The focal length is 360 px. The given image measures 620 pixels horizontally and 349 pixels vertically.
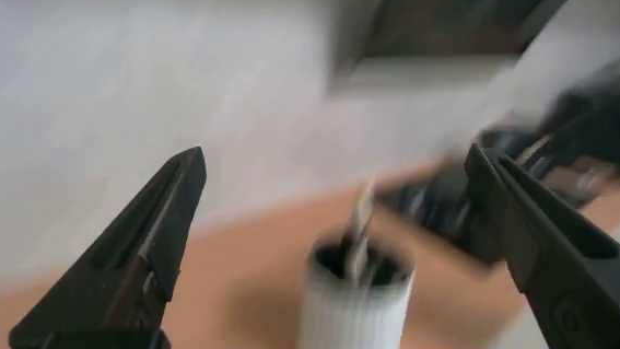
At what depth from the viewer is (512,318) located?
703mm

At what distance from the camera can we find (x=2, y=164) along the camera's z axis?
0.609 m

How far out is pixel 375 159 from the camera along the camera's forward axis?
1.251 metres

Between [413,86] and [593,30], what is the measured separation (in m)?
1.217

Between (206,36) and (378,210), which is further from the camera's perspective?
(378,210)

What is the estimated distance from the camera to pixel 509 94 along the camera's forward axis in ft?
5.249

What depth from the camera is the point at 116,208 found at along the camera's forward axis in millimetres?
760

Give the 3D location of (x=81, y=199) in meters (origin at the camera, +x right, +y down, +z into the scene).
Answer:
(-0.460, 0.051, 0.711)

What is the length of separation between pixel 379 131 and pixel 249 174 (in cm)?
49.5

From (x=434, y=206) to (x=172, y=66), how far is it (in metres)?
0.797

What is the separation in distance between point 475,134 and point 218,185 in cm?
122.4

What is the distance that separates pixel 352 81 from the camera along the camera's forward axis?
1023 mm

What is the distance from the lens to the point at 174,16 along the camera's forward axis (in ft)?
2.223

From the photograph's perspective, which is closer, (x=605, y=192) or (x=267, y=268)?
(x=267, y=268)

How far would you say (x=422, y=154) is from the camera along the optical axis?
1.428 m

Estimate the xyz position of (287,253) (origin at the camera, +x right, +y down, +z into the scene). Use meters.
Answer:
(-0.050, 0.174, 0.784)

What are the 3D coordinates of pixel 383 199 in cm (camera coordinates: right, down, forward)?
(22.2, 7.6, 106.8)

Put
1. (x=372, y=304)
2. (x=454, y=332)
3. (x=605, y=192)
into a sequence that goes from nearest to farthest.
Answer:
(x=372, y=304) → (x=454, y=332) → (x=605, y=192)

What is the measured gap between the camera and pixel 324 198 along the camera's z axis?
1042mm

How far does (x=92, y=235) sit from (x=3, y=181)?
0.638ft

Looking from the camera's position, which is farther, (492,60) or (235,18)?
(492,60)

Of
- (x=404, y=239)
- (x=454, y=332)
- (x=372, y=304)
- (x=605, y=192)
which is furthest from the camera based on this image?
(x=605, y=192)

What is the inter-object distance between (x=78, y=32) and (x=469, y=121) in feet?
4.718
